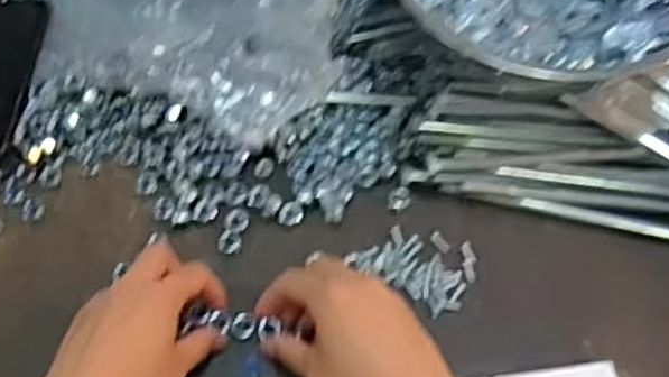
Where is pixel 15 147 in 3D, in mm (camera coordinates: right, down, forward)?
(-246, -31, 574)

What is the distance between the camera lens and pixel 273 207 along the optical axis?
1.888 ft

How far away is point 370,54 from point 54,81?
0.850 feet

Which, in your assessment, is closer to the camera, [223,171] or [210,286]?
[210,286]

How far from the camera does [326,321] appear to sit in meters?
0.467

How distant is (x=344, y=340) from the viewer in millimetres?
459

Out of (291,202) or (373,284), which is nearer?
(373,284)

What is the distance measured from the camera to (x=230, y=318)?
0.528 m

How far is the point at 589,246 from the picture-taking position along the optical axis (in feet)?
1.957

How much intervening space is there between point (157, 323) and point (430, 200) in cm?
24.2

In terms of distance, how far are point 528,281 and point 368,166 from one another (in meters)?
0.138

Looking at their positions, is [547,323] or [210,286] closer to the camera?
[210,286]

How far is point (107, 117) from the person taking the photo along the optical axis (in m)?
0.605

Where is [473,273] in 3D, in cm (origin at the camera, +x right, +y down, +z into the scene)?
(9.4, 5.8, 57.1)

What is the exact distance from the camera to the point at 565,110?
0.608 metres

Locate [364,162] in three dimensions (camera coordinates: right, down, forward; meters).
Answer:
(0.021, -0.021, 0.607)

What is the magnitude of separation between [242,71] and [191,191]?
0.394ft

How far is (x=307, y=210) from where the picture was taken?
58.5cm

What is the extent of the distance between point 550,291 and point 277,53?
251 millimetres

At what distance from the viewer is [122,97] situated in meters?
0.611

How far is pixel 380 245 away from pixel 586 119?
0.178 metres
